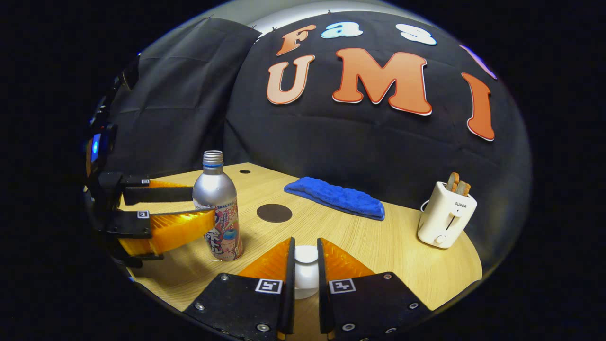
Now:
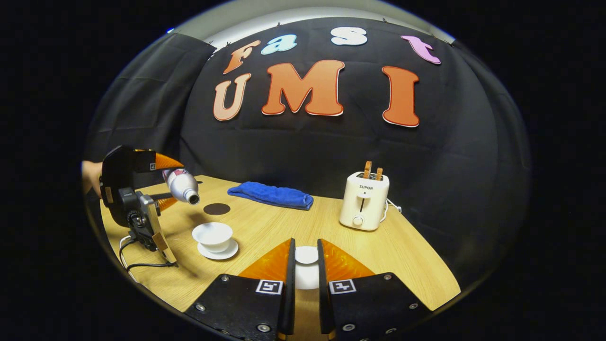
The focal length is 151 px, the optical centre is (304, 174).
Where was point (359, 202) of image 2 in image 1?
[449, 220]
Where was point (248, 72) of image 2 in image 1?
[311, 54]
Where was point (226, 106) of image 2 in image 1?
[284, 88]
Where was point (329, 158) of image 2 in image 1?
[410, 162]
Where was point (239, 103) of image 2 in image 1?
[302, 86]
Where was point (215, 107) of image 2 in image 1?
[269, 89]
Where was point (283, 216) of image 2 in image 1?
[358, 228]
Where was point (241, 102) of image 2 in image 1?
[304, 85]
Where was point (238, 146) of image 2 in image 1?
[299, 134]
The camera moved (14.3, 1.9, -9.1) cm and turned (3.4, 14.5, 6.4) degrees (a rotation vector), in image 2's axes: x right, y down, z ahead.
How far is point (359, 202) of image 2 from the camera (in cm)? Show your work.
In image 1: (449, 220)
Lens distortion: too large to triangulate
Depth by eye ≈ 37.7 cm
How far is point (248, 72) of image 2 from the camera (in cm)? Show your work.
In image 1: (311, 54)
Lens distortion: too large to triangulate
Depth by eye ≈ 63.0 cm
